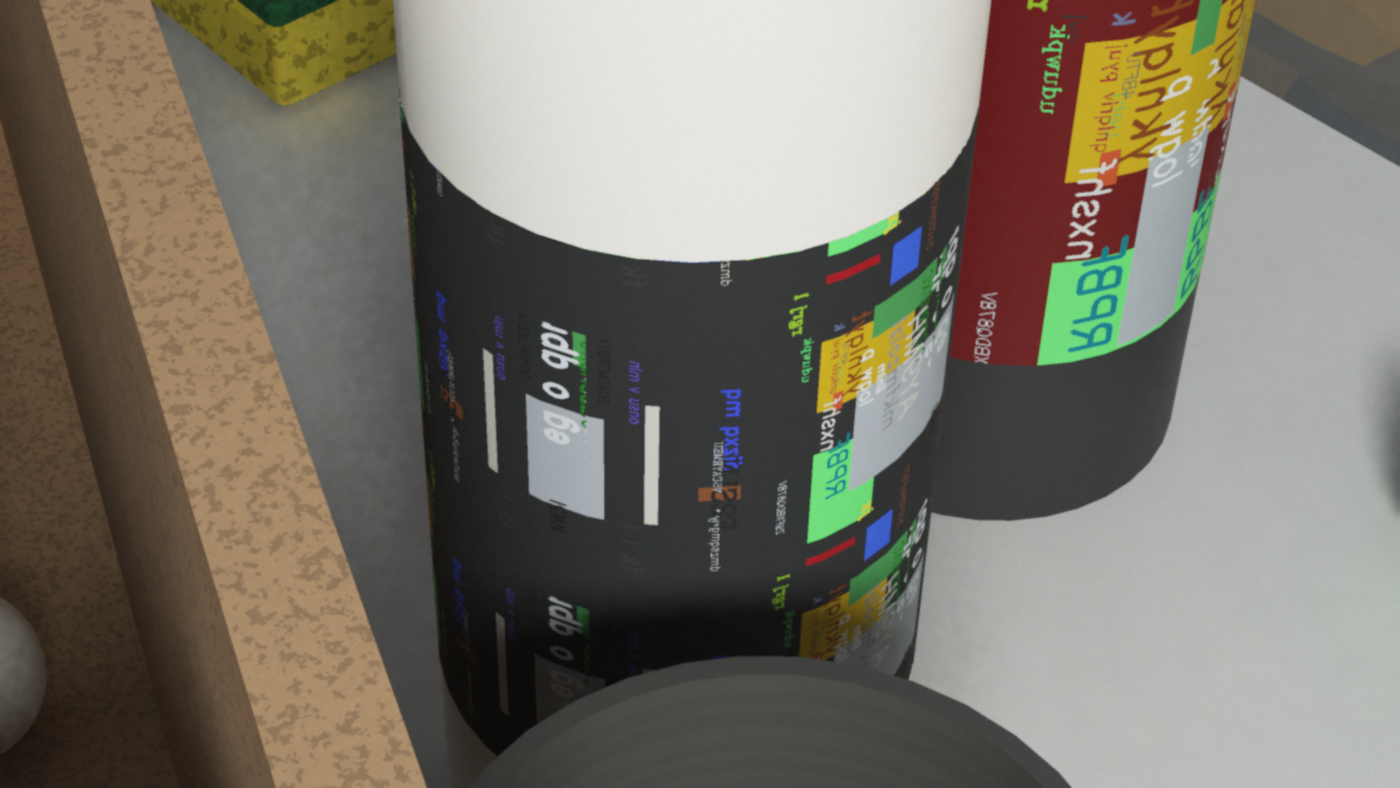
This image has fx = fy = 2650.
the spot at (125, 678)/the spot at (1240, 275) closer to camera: spot at (125, 678)
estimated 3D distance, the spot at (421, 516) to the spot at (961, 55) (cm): 20
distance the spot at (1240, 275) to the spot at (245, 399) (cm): 32
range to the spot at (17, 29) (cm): 40
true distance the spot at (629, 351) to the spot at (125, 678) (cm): 17
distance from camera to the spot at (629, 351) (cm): 33
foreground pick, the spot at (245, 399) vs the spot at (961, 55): spot at (245, 399)
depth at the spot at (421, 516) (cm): 50
